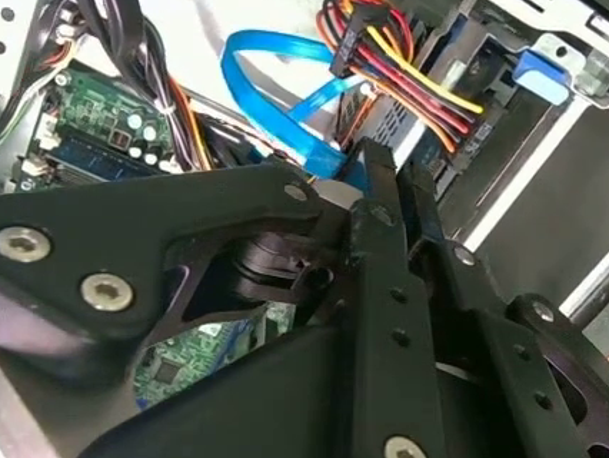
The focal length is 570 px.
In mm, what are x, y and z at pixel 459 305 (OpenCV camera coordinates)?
(31, 15, 110)

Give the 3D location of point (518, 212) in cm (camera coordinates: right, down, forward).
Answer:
(11.2, -0.9, 29.0)

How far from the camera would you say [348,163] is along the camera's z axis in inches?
6.24

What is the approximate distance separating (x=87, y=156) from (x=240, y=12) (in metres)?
0.116

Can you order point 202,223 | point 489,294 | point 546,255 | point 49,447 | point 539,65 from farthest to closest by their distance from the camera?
point 546,255, point 539,65, point 489,294, point 202,223, point 49,447

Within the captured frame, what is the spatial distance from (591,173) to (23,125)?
307 mm

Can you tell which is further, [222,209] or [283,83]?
[283,83]

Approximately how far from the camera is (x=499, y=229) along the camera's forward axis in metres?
0.301

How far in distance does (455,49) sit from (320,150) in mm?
67

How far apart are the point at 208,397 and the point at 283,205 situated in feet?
0.153

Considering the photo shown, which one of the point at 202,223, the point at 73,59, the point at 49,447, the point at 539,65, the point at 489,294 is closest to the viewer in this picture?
the point at 49,447

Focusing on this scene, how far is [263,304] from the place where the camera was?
0.379ft

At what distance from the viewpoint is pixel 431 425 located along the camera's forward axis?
0.231 feet

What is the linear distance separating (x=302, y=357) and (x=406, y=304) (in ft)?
0.066

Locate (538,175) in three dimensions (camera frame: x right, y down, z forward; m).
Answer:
(0.122, -0.028, 0.286)

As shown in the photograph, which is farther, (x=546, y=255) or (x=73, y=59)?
(x=73, y=59)

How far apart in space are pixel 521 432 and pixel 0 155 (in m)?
0.353

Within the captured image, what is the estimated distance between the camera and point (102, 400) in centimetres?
7.3

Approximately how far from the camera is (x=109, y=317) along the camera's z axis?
0.071 meters

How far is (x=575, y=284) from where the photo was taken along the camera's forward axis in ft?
0.668

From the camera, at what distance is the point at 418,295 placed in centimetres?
9.5

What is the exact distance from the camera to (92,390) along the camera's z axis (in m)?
0.074
